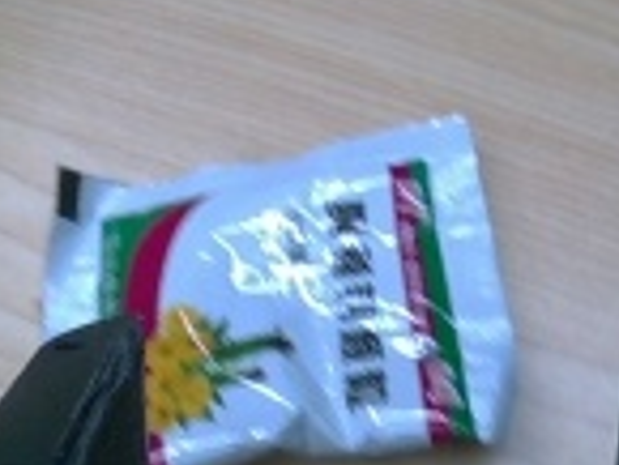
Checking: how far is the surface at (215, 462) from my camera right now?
Looks like 0.145 m.
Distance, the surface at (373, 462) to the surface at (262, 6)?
It's about 0.113 m.
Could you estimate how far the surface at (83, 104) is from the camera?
Roughly 0.204 m from the viewpoint.
